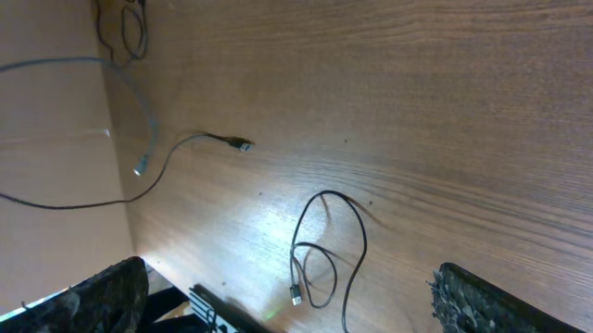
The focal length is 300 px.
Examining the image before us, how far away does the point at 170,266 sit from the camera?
763mm

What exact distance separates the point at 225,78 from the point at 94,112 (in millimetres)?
523

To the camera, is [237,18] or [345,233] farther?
[237,18]

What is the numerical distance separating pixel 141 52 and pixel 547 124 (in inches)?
26.70

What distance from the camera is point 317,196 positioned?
0.398m

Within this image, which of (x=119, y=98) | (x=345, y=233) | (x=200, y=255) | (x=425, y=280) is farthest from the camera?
(x=119, y=98)

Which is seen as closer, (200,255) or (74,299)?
(74,299)

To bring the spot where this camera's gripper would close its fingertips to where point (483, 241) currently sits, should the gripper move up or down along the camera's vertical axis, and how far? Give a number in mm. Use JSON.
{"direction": "down", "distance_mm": 36}

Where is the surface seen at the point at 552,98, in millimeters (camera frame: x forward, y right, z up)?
(226, 196, 51)

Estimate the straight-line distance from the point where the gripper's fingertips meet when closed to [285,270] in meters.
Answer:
0.400

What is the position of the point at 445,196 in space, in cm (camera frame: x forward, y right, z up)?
(29.2, 14.8, -3.0)

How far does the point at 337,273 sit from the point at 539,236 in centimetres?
23.0

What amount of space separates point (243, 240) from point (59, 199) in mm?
560

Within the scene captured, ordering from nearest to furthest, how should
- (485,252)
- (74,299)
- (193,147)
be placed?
(74,299) < (485,252) < (193,147)

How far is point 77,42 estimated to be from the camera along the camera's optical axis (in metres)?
0.728

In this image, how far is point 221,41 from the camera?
1.490 ft

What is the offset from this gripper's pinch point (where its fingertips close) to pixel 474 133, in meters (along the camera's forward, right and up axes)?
(0.169, 0.160, 0.063)

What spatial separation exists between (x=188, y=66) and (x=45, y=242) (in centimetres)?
62.4

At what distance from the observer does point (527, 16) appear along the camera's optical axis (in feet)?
0.738

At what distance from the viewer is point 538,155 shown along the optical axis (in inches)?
9.40

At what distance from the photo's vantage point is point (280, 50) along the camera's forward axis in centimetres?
38.5

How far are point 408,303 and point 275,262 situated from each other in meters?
0.213

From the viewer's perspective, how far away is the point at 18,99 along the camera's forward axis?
2.198 ft

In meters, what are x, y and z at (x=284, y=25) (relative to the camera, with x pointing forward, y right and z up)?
(0.372, -0.011, 0.175)

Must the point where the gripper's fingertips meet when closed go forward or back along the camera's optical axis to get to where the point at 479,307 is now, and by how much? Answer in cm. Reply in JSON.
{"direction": "back", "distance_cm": 2.2}

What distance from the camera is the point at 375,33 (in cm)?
30.2

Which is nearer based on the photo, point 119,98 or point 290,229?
point 290,229
